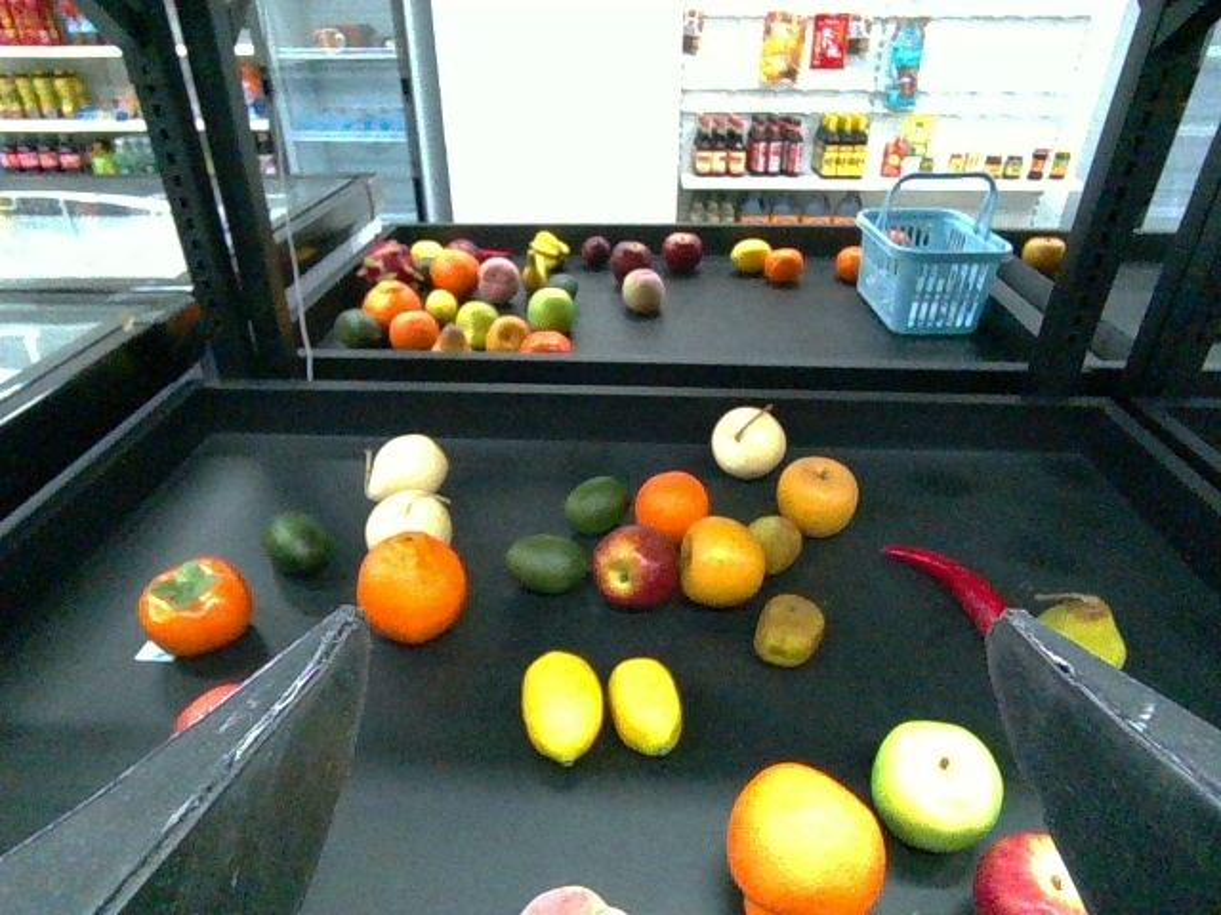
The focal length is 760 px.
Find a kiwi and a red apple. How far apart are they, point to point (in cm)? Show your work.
Kiwi: pixel (786, 626), depth ≈ 65.2 cm
Red apple: pixel (634, 565), depth ≈ 69.7 cm
Gap across the image ≈ 13.8 cm
Depth gap = 69.7 - 65.2 = 4.5 cm
Total distance = sqrt(gap across the image^2 + depth gap^2) = sqrt(13.8^2 + 4.5^2) = 14.5 cm
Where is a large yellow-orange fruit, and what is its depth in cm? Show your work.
Position in the image: (806, 839)
Edges: (725, 838), (884, 838)
Span in the image = 884 - 725 = 159 px
Physical span ≈ 9.5 cm
Distance from the camera = focal length * physical span / span in the image = 760 * 9.5 / 159 = 45.4 cm
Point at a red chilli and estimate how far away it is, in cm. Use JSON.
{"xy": [949, 578], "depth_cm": 73.9}
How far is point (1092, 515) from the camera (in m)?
0.854
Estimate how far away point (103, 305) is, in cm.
100.3
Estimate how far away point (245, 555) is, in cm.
79.7
